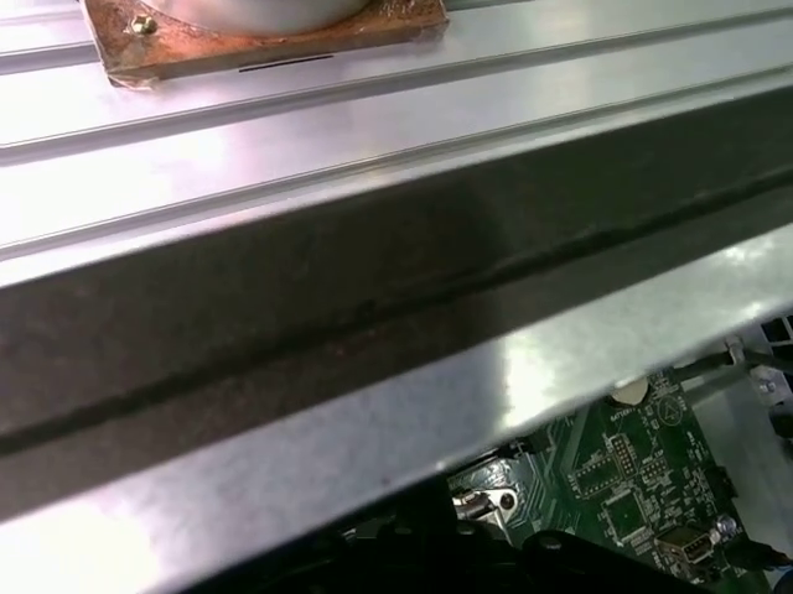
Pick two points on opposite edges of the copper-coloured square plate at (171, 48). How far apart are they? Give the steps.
Physical size ~ 13.1 cm
Edge pixels: (96, 43), (397, 43)
Size in the image = 397 - 96 = 301 px
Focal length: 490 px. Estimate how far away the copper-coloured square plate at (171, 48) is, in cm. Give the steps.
Distance = focal length * physical size / size in the image = 490 * 13.1 / 301 = 21.3 cm
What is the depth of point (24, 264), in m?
0.181
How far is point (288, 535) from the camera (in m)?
0.027
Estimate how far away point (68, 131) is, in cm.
19.4
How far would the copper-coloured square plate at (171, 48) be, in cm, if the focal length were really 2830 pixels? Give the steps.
Distance = focal length * physical size / size in the image = 2830 * 13.1 / 301 = 123.2 cm
